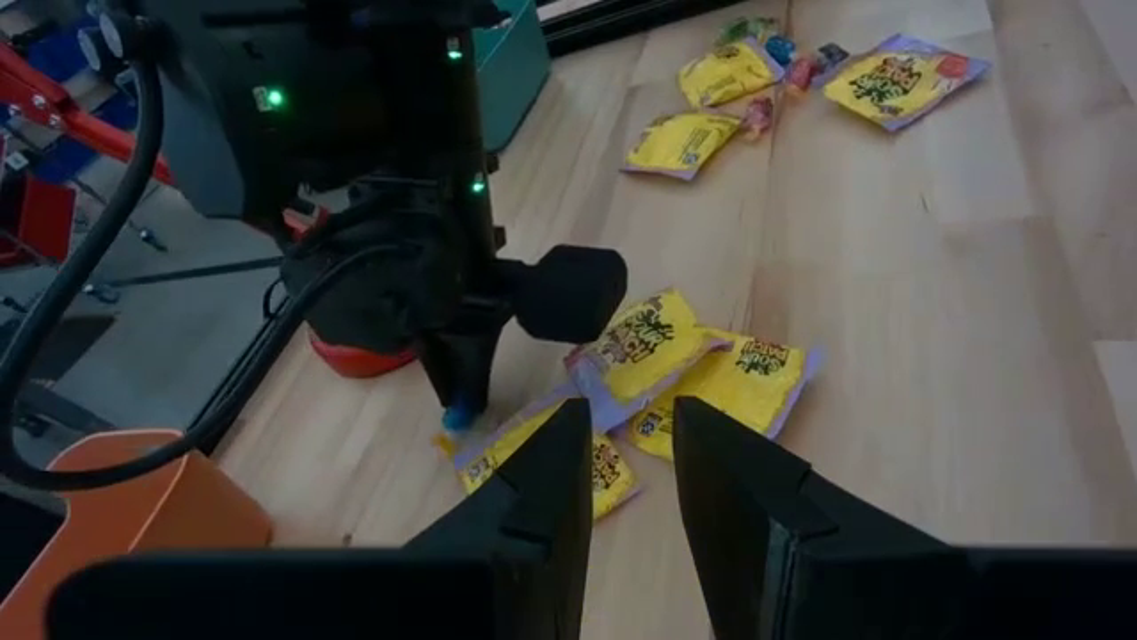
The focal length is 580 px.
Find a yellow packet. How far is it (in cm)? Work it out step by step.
Position in the image: (736, 70)
Edges: (681, 89), (771, 57)
Size in the image = √((771 − 681)² + (89 − 57)²) = 96 px
Actual size ≈ 7.6 cm
Distance from the camera = focal length × actual size / size in the image = 580 × 7.6 / 96 = 45.9 cm
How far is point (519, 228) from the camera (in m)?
0.462
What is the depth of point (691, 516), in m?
0.092
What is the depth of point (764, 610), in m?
0.066
